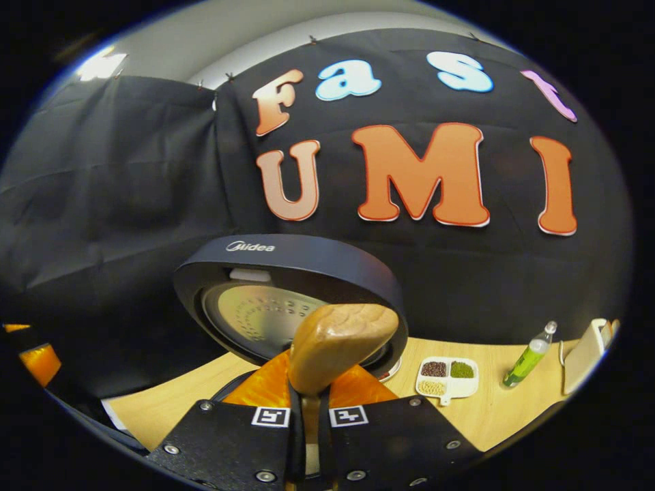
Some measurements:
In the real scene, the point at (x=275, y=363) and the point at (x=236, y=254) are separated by 8cm, point to point.
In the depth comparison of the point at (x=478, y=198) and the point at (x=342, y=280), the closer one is the point at (x=342, y=280).
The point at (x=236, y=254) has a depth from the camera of 12cm.
